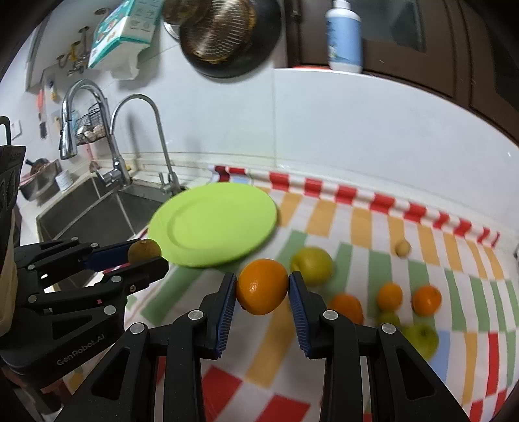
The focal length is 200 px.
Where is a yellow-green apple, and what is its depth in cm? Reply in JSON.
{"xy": [312, 265], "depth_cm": 21.2}
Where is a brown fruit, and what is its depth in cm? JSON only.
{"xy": [143, 250], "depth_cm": 13.4}
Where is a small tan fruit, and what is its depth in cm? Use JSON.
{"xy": [402, 248], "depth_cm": 24.9}
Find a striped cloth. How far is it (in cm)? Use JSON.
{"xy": [357, 234], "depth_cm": 30.4}
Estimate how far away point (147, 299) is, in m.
0.219
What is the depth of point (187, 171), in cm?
50.8
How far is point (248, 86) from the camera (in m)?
0.325
